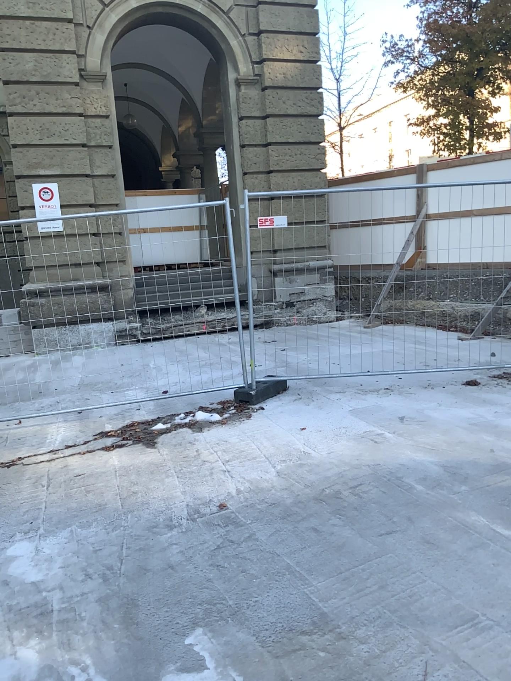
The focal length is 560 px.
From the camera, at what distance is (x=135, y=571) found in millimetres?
2746

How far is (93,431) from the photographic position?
16.3 feet

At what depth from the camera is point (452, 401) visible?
4.92 metres

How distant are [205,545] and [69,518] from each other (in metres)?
0.97

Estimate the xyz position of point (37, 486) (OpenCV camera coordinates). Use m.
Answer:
(-1.50, 1.07, 3.91)

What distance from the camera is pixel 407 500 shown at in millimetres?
3170

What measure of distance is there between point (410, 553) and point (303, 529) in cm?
59

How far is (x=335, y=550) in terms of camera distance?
2.76m

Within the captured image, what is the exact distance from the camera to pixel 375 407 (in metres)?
4.97

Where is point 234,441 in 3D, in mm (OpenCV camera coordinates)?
(-160, 861, 4473)

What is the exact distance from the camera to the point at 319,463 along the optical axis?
384 centimetres

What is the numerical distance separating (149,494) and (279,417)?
166 centimetres

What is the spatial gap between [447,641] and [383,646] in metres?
0.23

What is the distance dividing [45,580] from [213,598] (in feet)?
2.90

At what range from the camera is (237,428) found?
480 centimetres

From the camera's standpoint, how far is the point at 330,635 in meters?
2.17

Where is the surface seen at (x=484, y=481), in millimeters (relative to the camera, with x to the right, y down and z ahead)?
(1342, 866, 3293)
